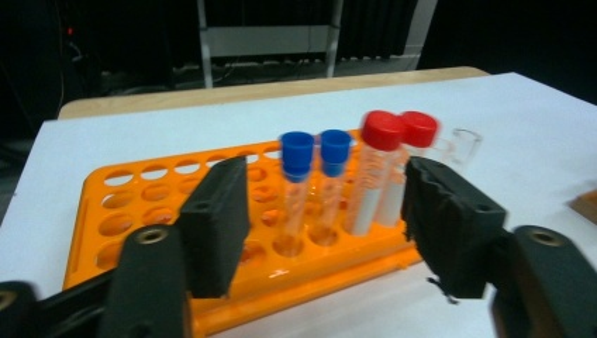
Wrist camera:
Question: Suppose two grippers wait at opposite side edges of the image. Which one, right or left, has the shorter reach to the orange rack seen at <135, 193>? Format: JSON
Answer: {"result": "left"}

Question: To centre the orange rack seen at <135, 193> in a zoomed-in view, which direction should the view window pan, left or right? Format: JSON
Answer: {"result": "left"}

